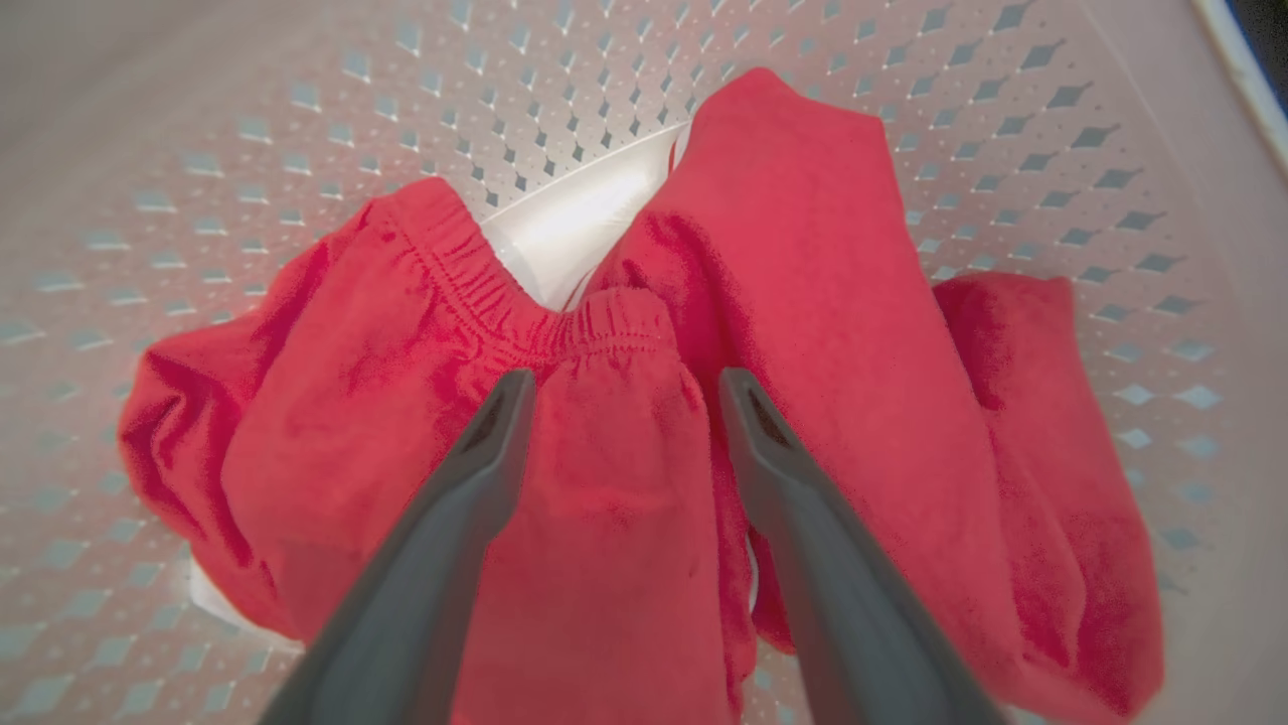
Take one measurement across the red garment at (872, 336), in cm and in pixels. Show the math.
Real size ≈ 17.5 cm
Opposite edges: (686, 150), (1159, 622)
Size in the image = √((1159 − 686)² + (622 − 150)²) = 668 px
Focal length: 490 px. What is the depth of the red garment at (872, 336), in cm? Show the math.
Distance = focal length × real size ÷ size in the image = 490 × 17.5 ÷ 668 = 12.8 cm
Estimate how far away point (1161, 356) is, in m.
0.129
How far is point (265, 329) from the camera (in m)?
0.142
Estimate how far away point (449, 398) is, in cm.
13.6
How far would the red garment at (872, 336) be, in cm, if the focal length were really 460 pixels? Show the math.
Distance = focal length × real size ÷ size in the image = 460 × 17.5 ÷ 668 = 12.1 cm
